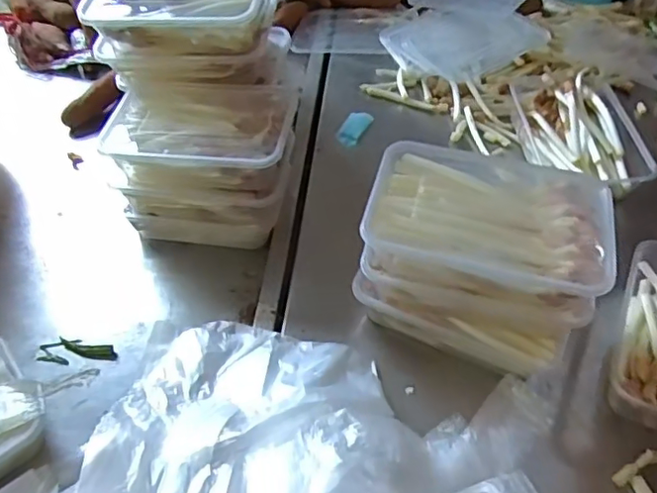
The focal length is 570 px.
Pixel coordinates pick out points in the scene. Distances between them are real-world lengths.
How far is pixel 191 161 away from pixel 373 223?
0.19m

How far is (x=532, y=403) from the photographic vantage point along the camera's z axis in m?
0.46

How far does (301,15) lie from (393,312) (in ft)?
1.97

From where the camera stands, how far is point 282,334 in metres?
0.50

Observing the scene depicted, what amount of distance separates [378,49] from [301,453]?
1.941 feet

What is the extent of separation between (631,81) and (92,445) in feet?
2.45

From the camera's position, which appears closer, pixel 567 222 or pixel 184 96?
pixel 567 222

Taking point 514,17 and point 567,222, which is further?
point 514,17

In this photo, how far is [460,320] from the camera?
464mm

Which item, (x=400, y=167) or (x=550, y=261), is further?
(x=400, y=167)

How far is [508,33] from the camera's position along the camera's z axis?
2.549 ft

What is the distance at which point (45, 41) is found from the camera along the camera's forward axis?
84.9 centimetres

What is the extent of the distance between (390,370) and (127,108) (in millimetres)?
350

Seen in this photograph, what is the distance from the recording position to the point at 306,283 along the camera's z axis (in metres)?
0.59

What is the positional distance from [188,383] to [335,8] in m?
0.66

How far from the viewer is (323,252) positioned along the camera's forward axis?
0.61m

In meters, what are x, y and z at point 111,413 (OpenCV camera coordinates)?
(-0.161, 0.124, 0.414)

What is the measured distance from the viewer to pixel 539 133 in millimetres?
638

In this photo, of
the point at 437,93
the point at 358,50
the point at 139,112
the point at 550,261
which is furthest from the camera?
the point at 358,50

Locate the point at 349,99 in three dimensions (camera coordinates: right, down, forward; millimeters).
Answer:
(27, -188, 732)

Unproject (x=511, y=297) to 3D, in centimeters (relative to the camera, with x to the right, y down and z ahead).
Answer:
(13.5, 3.8, 43.0)

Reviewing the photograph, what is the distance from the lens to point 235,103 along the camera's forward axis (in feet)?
1.85

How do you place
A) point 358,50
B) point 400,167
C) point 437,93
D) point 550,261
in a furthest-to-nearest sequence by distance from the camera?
point 358,50
point 437,93
point 400,167
point 550,261
